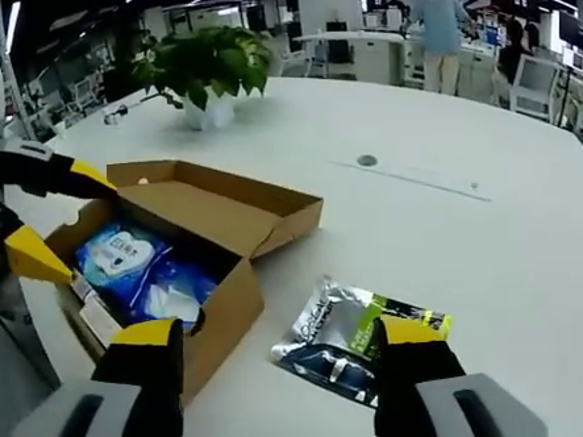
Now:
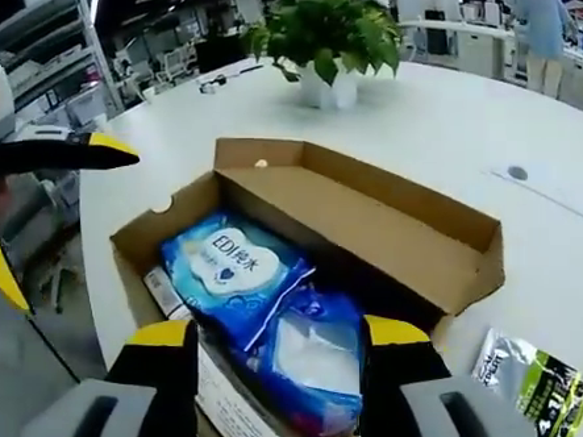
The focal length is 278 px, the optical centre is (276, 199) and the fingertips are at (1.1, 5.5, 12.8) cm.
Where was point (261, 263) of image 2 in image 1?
[140, 251]
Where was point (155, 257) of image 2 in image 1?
[71, 260]
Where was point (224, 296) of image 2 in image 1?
[117, 276]
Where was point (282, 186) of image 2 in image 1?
[155, 195]
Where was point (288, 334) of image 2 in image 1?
[157, 293]
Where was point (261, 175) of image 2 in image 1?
[141, 189]
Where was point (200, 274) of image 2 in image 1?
[102, 265]
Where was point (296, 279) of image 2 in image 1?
[158, 255]
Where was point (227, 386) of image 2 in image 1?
[116, 326]
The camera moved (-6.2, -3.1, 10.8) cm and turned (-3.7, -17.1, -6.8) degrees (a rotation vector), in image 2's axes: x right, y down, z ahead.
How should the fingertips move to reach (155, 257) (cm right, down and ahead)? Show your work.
Match in image 1: (71, 260)
Lens distortion: too large to triangulate
Depth ≈ 31.2 cm
Right of the camera ≈ -14.7 cm
Down from the camera ≈ 7.1 cm
Offset = (right, down, depth) − fingertips = (-14.7, 7.1, 31.2) − (1.1, 5.5, 12.8) = (-15.8, 1.6, 18.4) cm
Between the fingers? no
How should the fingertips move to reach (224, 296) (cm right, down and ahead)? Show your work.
Match in image 1: (117, 276)
Lens distortion: too large to triangulate
Depth ≈ 23.4 cm
Right of the camera ≈ -4.6 cm
Down from the camera ≈ 8.7 cm
Offset = (right, down, depth) − fingertips = (-4.6, 8.7, 23.4) − (1.1, 5.5, 12.8) = (-5.7, 3.2, 10.6) cm
Between the fingers? no
